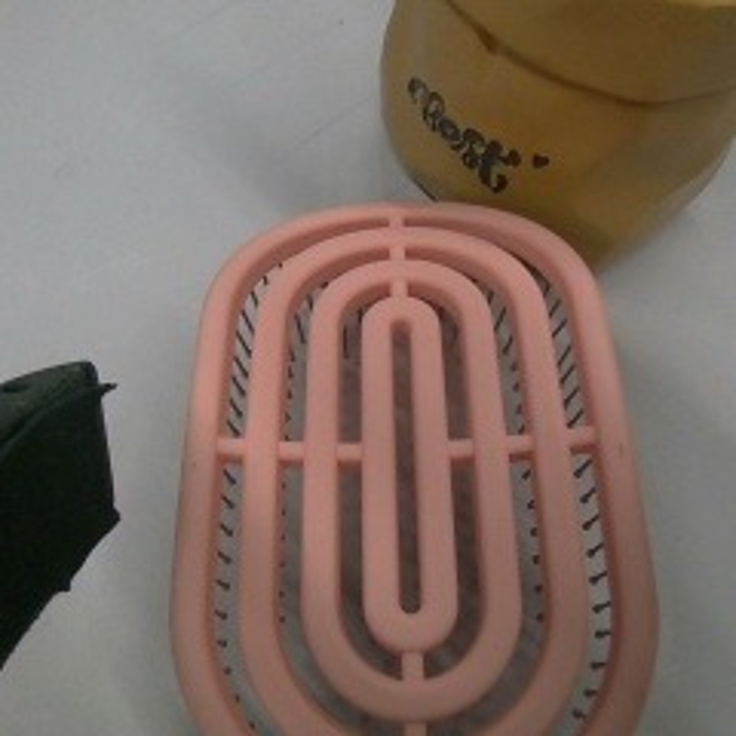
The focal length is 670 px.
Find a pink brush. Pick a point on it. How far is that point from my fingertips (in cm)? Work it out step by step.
Where the fingertips would meet: pixel (431, 406), depth ≈ 11.2 cm
Pink brush: pixel (427, 550), depth ≈ 10.4 cm
Ahead = object depth - fingertip depth = 10.4 - 11.2 = -0.8 cm
Right of the fingertips ≈ -0.1 cm
Down from the fingertips ≈ 2.2 cm
Total distance = sqrt(ahead^2 + right^2 + down^2) = sqrt((-0.8)^2 + (-0.1)^2 + 2.2^2) = 2.3 cm
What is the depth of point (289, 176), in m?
0.177
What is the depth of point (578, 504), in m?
0.104
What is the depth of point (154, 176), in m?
0.177
